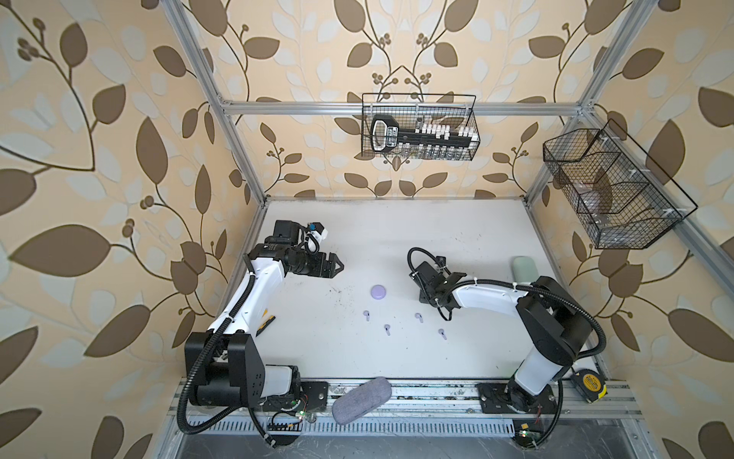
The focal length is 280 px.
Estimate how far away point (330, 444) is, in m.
0.691
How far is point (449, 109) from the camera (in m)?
0.916
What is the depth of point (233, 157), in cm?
106.7
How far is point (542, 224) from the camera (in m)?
1.195
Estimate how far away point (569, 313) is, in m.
0.487
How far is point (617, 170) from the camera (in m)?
0.767
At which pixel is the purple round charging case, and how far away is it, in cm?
(378, 292), 94.1 cm
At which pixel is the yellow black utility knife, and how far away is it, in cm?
(273, 317), 89.2 cm
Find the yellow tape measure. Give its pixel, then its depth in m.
(592, 386), 0.743 m
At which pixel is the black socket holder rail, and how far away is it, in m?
(387, 135), 0.849 m
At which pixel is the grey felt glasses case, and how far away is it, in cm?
(373, 393), 72.8 cm
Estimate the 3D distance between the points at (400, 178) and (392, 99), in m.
0.336
